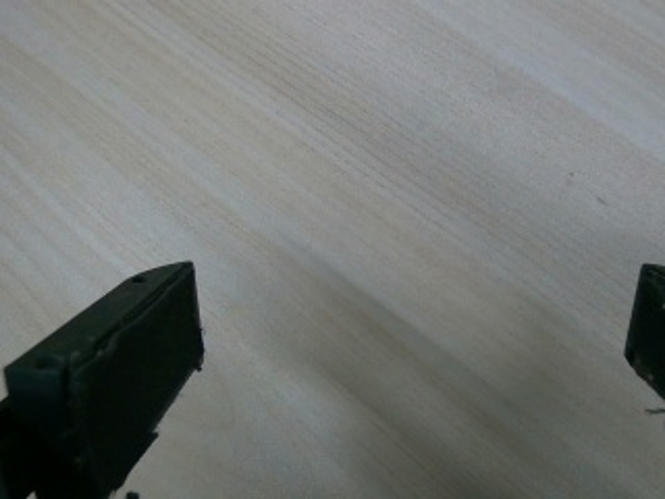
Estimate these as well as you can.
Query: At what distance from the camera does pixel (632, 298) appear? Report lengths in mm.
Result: 108
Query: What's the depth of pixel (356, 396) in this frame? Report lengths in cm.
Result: 12.0
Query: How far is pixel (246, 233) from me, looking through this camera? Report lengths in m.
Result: 0.132
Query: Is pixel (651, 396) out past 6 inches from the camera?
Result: no
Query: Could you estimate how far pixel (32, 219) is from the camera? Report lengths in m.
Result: 0.147
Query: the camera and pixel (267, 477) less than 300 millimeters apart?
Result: yes
